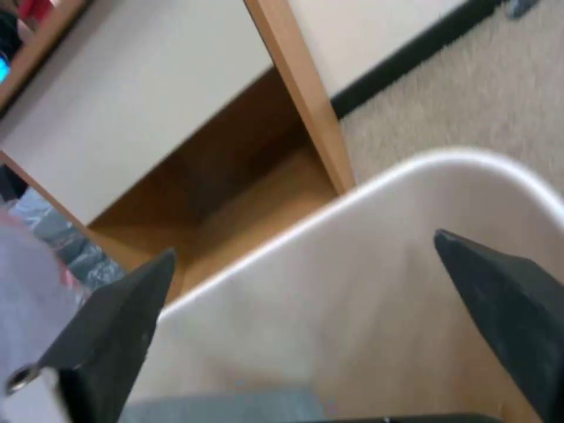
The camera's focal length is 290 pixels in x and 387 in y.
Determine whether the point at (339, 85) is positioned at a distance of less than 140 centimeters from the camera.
yes

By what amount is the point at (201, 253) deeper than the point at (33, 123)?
roughly 25.5 centimeters

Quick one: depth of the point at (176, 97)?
roughly 37.8 centimeters

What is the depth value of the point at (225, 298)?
roughly 24.8 centimeters

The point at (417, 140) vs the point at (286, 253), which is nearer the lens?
the point at (286, 253)

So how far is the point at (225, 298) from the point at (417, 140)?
roughly 47.1 centimeters

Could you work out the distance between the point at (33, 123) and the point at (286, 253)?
roughly 37.6 centimeters

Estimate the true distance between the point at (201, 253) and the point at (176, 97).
roughly 31.3 centimeters

